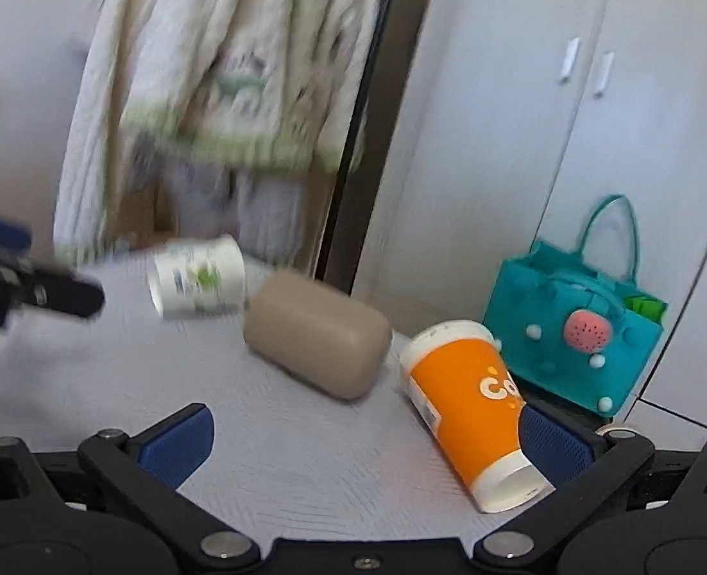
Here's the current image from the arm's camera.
If you stretched a string from the orange cup near (x=471, y=402) straight to pixel (x=136, y=474), how long would it be? Measure in inches. Format: JSON
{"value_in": 11}
Pixel (x=136, y=474) and the orange cup near (x=471, y=402): which one is nearer to the camera? Format: JSON
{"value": "pixel (x=136, y=474)"}
Say whether the white cup near (x=197, y=276) is located less than 12 in from the camera that shot this. Format: JSON
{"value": false}
From this vantage point, how far off is pixel (x=308, y=231)? Measure in inches. Format: JSON
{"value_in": 49}
